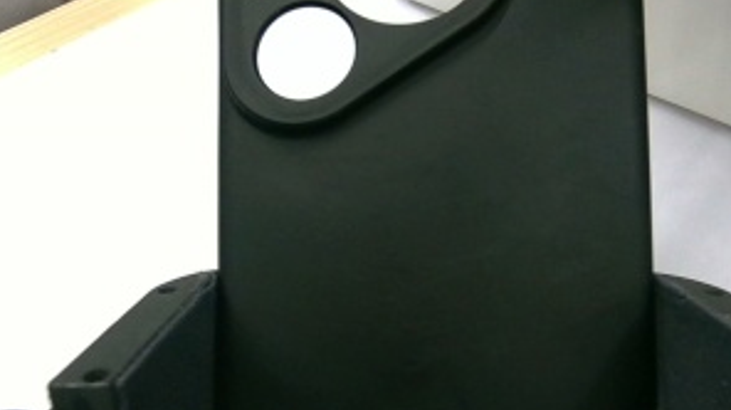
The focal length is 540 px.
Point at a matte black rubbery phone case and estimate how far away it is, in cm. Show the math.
Pixel: (435, 376)
Endpoints: (223, 264), (650, 264)
Size in pixels = 650 − 223 = 427 px
Physical size ≈ 6.9 cm
Distance = focal length × physical size ÷ size in pixels = 540 × 6.9 ÷ 427 = 8.7 cm
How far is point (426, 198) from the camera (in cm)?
8.6
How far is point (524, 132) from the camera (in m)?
0.085
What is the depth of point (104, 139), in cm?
27.3
